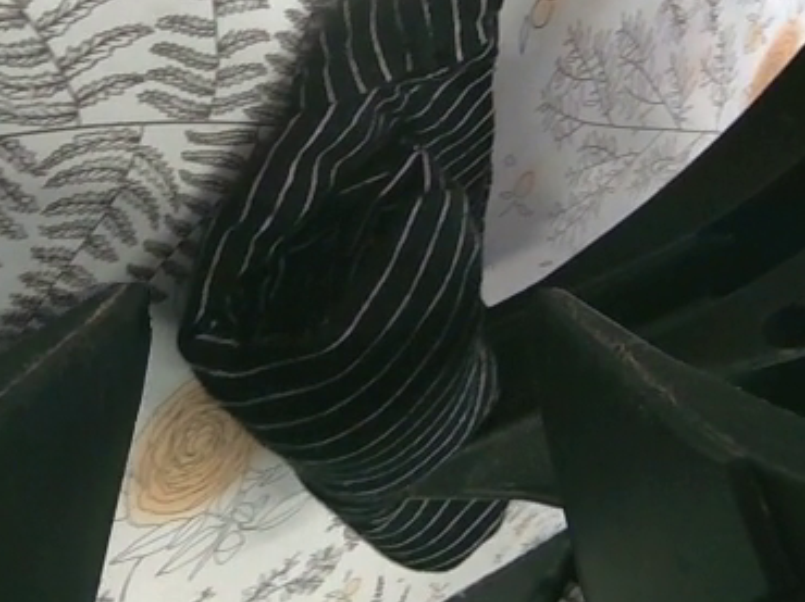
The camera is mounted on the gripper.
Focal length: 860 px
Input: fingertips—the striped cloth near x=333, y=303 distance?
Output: 0.5cm
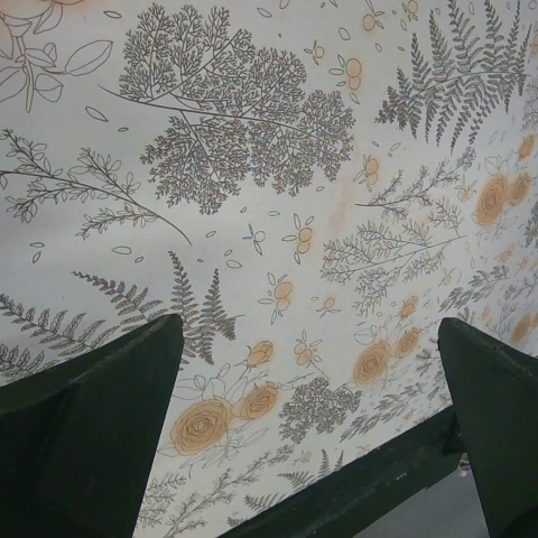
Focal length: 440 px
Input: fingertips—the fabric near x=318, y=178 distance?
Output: 12.6cm
